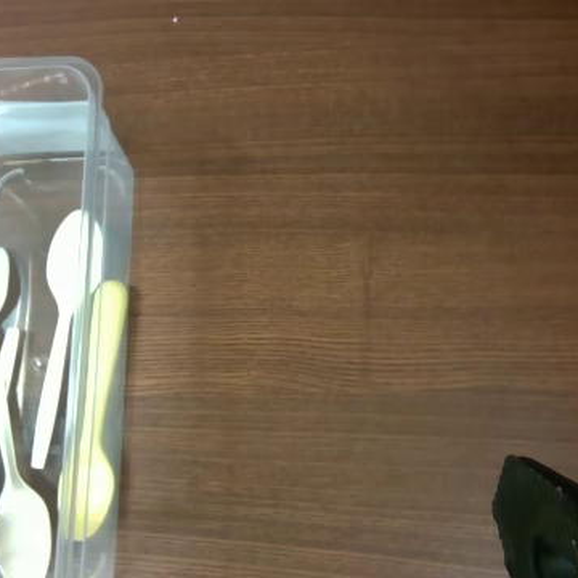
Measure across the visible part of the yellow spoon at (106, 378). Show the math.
True size ≈ 15.5 cm
Edges: (79, 539), (123, 284)
Size in pixels = sqrt((123 - 79)^2 + (539 - 284)^2) = 259 px
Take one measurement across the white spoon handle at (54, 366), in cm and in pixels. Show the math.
True size ≈ 10.2 cm
Edges: (36, 468), (65, 312)
Size in pixels = sqrt((65 - 36)^2 + (468 - 312)^2) = 159 px
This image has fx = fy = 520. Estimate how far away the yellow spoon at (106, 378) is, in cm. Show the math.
Distance from the camera = focal length * true size / size in pixels = 520 * 15.5 / 259 = 31.1 cm
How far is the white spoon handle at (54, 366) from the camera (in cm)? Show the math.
Distance from the camera = focal length * true size / size in pixels = 520 * 10.2 / 159 = 33.4 cm
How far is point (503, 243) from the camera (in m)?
0.339
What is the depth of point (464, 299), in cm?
33.4
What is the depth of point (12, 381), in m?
0.344
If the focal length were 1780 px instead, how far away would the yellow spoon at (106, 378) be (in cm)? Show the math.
Distance from the camera = focal length * true size / size in pixels = 1780 * 15.5 / 259 = 106.5 cm
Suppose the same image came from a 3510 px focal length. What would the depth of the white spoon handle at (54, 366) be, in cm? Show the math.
Distance from the camera = focal length * true size / size in pixels = 3510 * 10.2 / 159 = 225.2 cm
